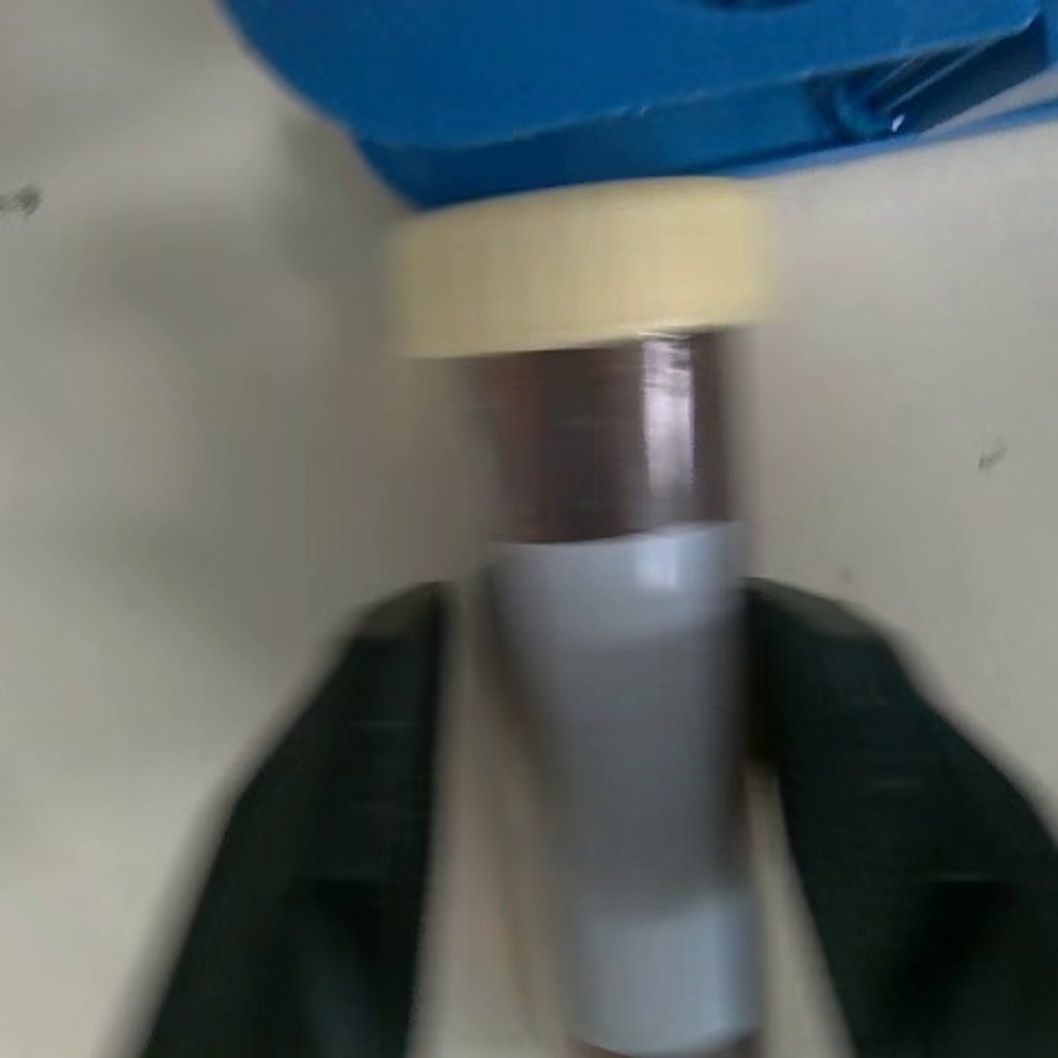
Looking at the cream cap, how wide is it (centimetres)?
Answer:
About 1.3 cm.
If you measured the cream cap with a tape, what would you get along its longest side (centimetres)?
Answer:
About 3.6 cm.
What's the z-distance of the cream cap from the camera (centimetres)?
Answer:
About 7.5 cm.
